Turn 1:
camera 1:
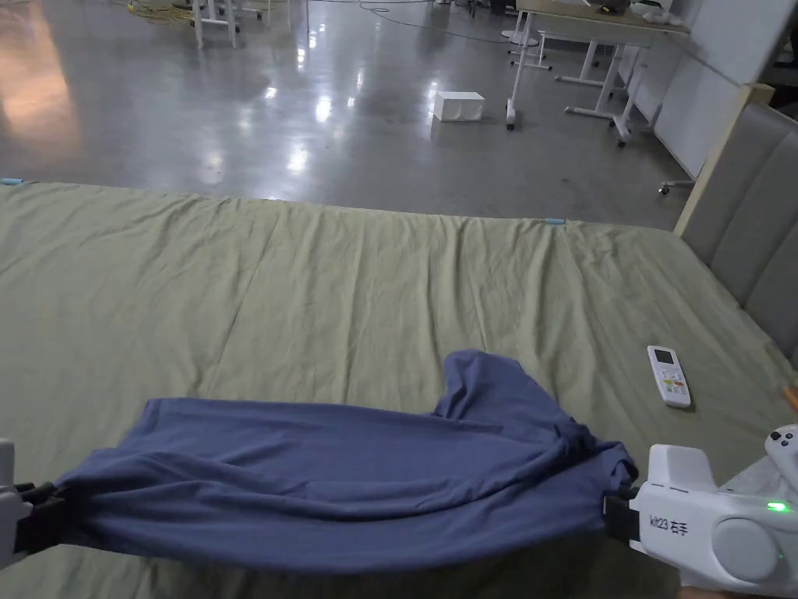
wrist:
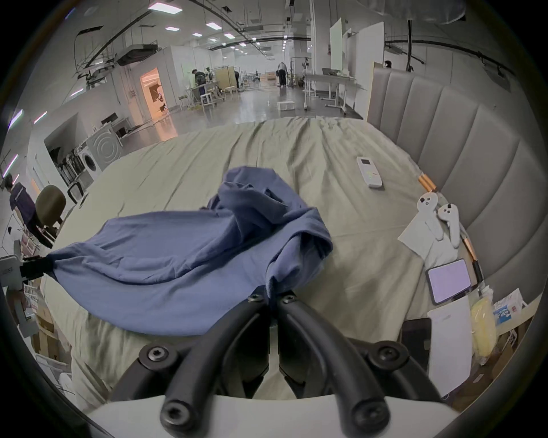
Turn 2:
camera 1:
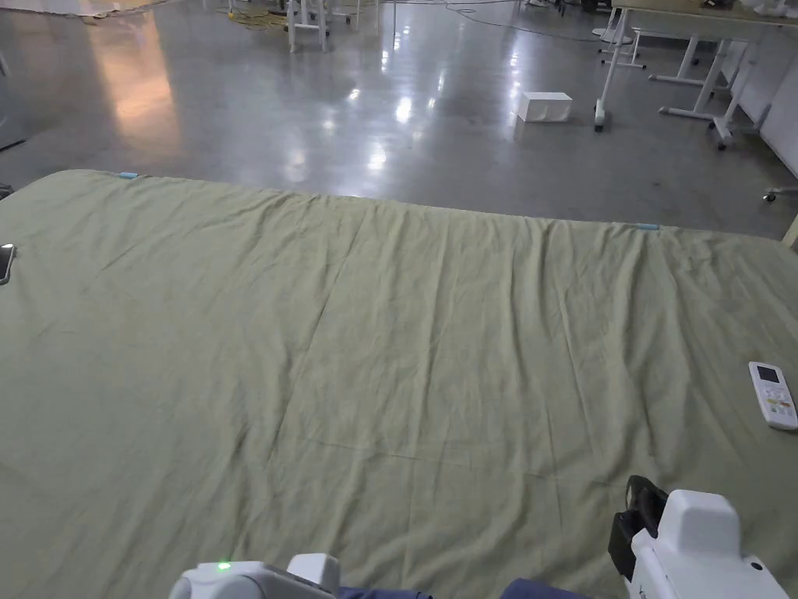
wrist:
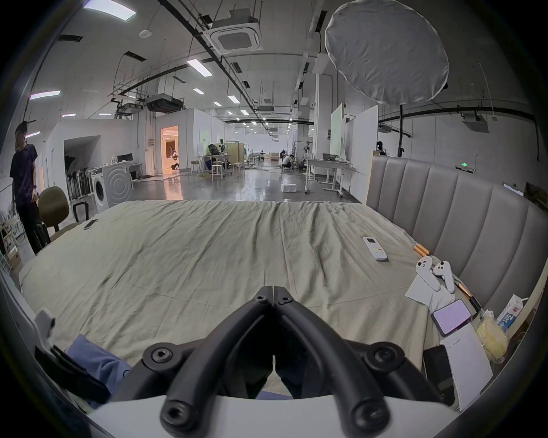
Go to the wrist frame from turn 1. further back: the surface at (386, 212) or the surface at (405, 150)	surface at (405, 150)
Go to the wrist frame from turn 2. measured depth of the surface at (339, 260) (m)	0.456
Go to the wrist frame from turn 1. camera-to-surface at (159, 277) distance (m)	0.230
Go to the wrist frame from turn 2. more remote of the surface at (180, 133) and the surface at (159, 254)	surface at (180, 133)
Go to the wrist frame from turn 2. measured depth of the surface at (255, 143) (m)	6.664
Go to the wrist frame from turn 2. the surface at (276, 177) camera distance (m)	5.070
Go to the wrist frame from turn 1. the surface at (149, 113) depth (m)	4.498
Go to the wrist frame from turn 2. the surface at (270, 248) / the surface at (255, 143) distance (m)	7.079
